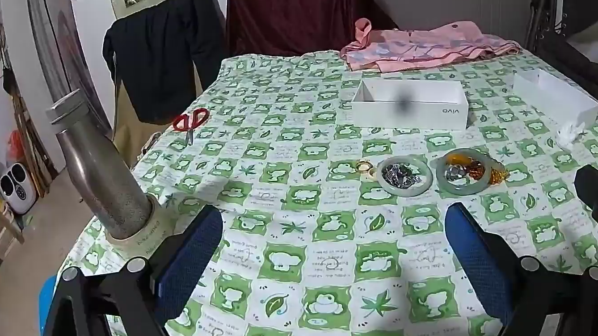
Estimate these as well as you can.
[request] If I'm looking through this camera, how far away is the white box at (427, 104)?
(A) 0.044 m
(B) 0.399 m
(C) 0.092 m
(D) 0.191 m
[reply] (B)
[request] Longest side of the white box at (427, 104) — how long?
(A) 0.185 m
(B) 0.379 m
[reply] (A)
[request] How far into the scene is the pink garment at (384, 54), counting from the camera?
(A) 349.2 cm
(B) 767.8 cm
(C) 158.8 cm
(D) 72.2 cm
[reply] (D)
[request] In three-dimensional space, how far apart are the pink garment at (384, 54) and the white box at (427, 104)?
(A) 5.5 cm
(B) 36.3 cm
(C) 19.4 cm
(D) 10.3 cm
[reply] (B)
